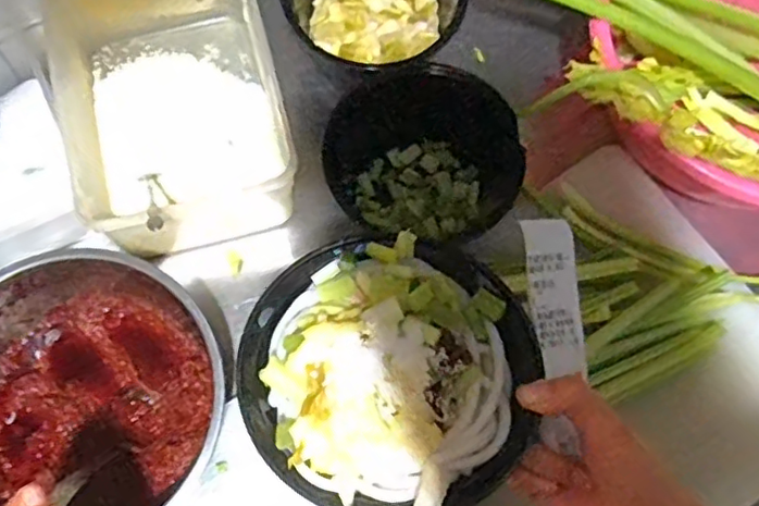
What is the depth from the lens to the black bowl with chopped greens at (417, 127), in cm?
62.8
